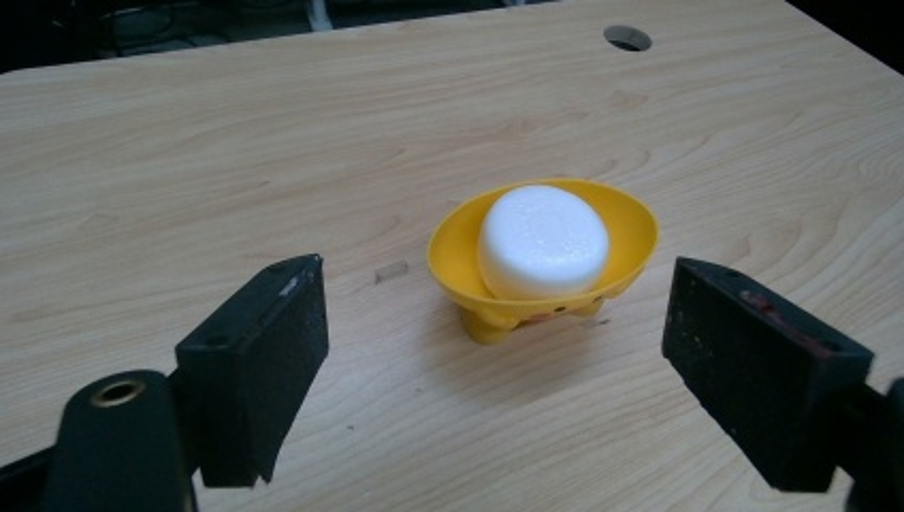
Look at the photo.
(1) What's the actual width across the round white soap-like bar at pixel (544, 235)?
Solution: 6.4 cm wide.
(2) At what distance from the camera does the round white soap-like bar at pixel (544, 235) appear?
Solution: The camera is 22.7 cm from the round white soap-like bar at pixel (544, 235).
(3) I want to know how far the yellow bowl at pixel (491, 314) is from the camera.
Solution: Depth: 22.1 cm.
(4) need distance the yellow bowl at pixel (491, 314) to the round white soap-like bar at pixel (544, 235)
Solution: Just about 4.7 cm.
